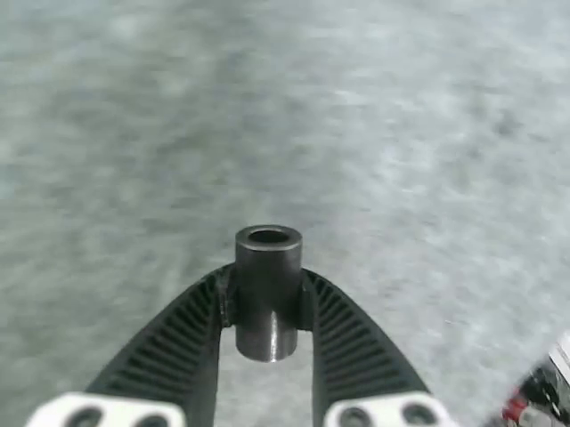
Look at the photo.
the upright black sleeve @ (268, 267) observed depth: 4.4 inches
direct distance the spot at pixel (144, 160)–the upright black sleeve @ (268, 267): 2.4 inches
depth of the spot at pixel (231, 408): 5.7 inches
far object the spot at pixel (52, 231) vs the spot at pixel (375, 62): The spot at pixel (375, 62)
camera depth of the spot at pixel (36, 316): 5.1 inches
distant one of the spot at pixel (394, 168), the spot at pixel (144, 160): The spot at pixel (394, 168)
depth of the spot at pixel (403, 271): 6.5 inches
